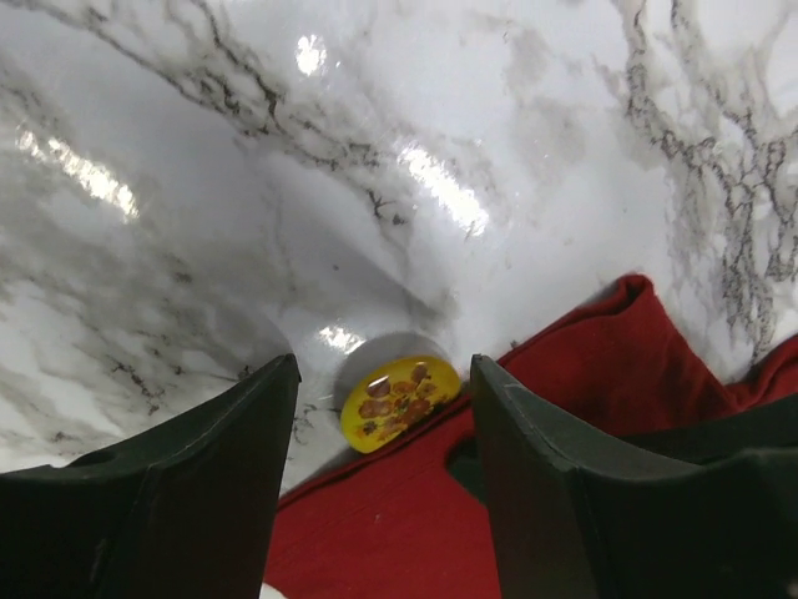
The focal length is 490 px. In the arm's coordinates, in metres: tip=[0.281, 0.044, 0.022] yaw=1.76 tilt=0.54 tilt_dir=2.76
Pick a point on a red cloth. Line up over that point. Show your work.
Red cloth: at (387, 529)
Where the gripper would land: (371, 349)
Error right in the image ~ 0.003 m
Error up in the image ~ -0.083 m
Image right, in the arm's axes = (cos(yaw), sin(yaw)) = (cos(1.76), sin(1.76)) = (-0.188, 0.982)
Image up, in the arm's axes = (-sin(yaw), cos(yaw)) = (-0.982, -0.188)
Move = error right * image right + error up * image up = 0.003 * (-0.188, 0.982) + (-0.083) * (-0.982, -0.188) = (0.081, 0.019) m
New position = tip + move = (0.281, 0.044) + (0.081, 0.019) = (0.362, 0.063) m
Distance to move = sqrt(0.081**2 + 0.019**2) = 0.083 m
Already lined up (within 0.02 m)? 0.083 >= 0.02, so no
